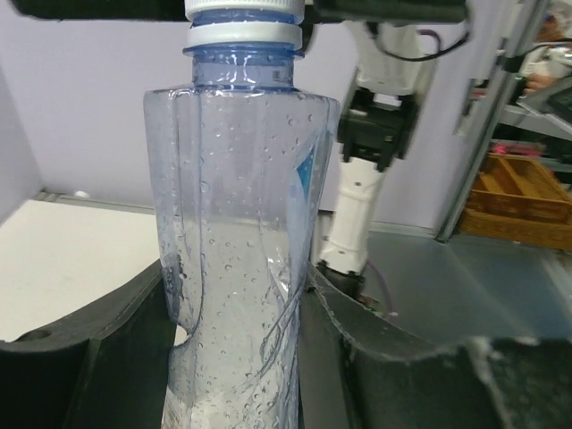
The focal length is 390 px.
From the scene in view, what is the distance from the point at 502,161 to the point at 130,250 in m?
1.065

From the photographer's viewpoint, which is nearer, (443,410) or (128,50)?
(443,410)

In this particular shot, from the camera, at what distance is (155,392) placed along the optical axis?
0.102 m

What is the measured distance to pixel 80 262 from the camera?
0.782m

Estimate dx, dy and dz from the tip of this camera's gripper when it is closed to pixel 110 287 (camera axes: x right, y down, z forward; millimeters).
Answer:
(-330, 126, 589)

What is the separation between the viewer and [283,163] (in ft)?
0.303

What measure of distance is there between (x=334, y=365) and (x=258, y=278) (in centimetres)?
3.7

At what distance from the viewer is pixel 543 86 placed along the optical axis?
605 mm

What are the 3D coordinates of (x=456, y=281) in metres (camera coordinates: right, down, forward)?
(0.350, 0.140, 0.834)

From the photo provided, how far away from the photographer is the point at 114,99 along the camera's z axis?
0.840 m

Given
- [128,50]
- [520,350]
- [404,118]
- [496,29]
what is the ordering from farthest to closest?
1. [128,50]
2. [496,29]
3. [404,118]
4. [520,350]

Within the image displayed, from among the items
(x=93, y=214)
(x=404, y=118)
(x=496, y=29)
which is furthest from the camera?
(x=93, y=214)

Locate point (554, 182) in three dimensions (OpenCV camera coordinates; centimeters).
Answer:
(70.6, -8.4, 108.6)

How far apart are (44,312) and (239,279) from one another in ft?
2.426

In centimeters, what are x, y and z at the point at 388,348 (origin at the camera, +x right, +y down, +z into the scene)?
(1.7, 2.2, 6.5)

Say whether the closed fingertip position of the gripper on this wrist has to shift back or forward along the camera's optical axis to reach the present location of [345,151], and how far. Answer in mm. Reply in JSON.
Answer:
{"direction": "forward", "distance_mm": 369}

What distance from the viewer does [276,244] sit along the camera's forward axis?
10.0 cm

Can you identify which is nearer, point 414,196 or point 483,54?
point 483,54

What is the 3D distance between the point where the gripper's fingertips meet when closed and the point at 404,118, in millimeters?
396

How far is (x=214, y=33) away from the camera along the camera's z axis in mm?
89

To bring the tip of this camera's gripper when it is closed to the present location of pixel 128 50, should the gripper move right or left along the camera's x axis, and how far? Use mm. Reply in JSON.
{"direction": "left", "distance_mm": 308}

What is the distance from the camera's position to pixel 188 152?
0.090 meters

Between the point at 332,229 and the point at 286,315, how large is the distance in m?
0.489

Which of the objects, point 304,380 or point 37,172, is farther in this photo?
point 37,172

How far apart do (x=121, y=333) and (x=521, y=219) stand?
3.328 ft

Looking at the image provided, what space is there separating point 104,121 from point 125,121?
0.181 feet

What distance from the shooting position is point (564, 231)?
918 millimetres
